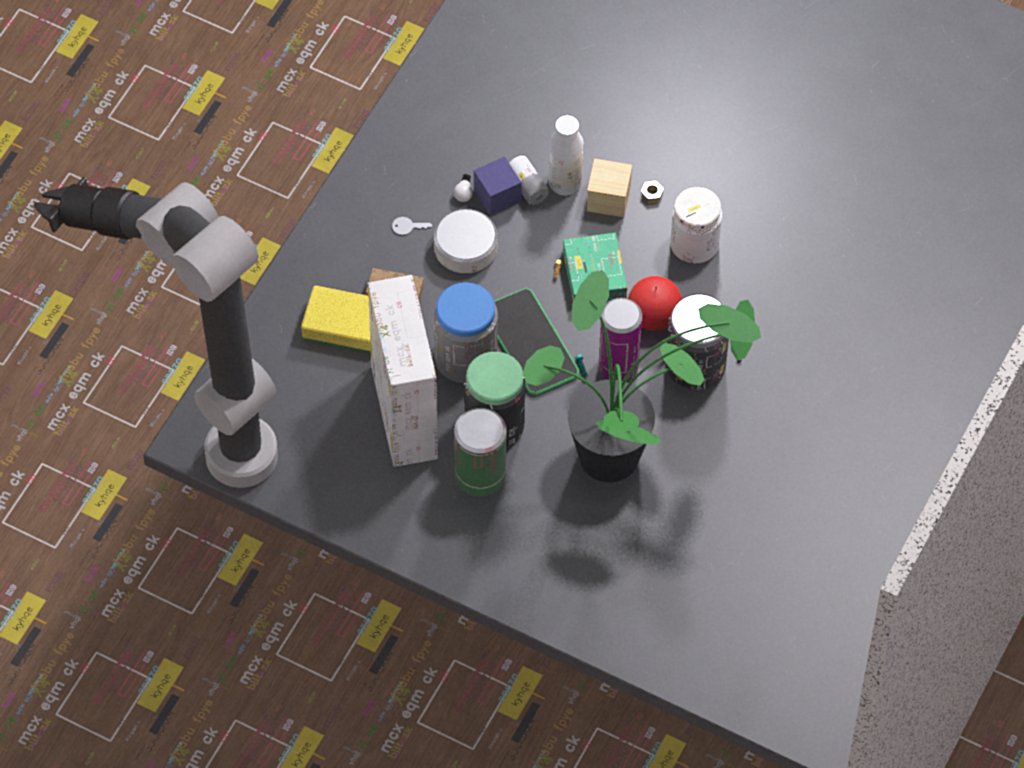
The Euclidean distance from the key near <407, 226> to the battery near <529, 180> measures 18 centimetres.
In this image, the depth of the cube near <609, 188> is roughly 535 centimetres.
As the crow flies, the bulb near <463, 189> to the cube near <609, 188> is 20 centimetres.
